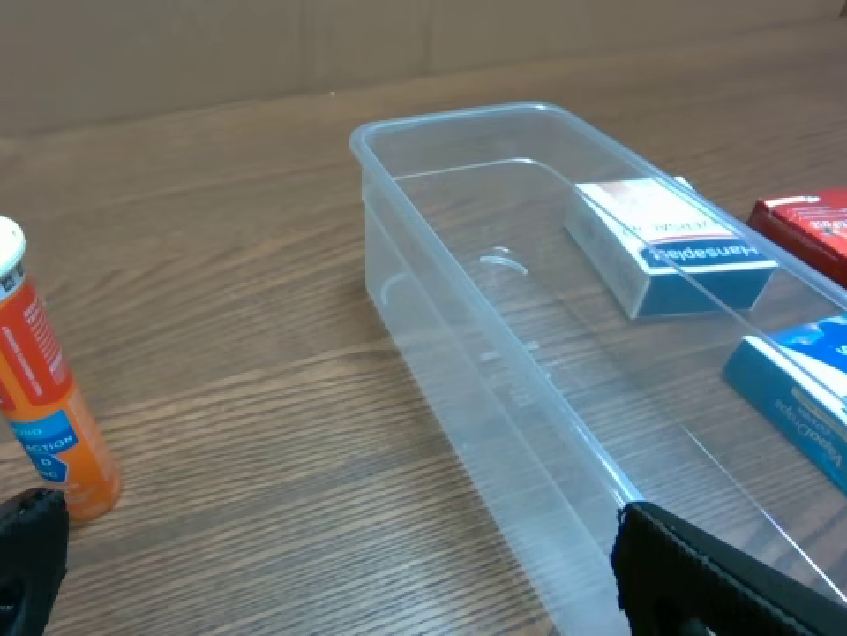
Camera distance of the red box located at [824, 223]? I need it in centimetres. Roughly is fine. 37 cm
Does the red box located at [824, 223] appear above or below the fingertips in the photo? above
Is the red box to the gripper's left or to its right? right
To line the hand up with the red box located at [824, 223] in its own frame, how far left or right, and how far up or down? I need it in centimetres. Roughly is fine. right: 31 cm, down: 3 cm
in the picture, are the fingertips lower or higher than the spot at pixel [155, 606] higher
